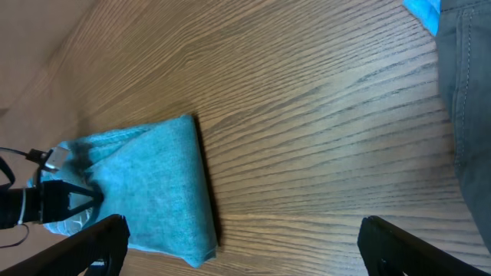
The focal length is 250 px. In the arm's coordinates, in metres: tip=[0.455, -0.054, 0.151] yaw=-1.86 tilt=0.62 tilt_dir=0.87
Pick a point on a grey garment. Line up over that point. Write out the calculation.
Grey garment: pixel (464, 31)
Where the gripper would land: (340, 147)
Gap right in the image ≈ 0.070 m
Gap up in the image ≈ 0.085 m
Image right, in the arm's axes = (cos(yaw), sin(yaw)) = (cos(-1.86), sin(-1.86)) = (-0.285, -0.958)
Image up, in the arm's axes = (-sin(yaw), cos(yaw)) = (0.958, -0.285)
Move = gap right · image right + gap up · image up = 0.070 · (-0.285, -0.958) + 0.085 · (0.958, -0.285) = (0.061, -0.091) m
Target = tip + move = (0.455, -0.054) + (0.061, -0.091) = (0.516, -0.145) m
Distance to move = √(0.061² + (-0.091)²) = 0.110 m
Already lined up (within 0.02 m)? 0.110 ≥ 0.02, so no
